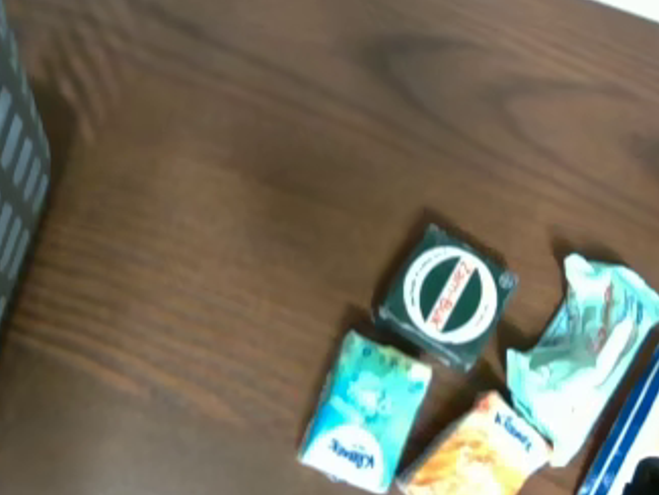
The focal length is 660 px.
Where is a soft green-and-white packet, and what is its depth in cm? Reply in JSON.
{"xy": [562, 376], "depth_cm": 35.9}
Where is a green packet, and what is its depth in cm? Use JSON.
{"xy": [378, 382], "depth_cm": 35.7}
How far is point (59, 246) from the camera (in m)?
0.39
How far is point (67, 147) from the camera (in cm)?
40.1
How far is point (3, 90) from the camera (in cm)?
25.4
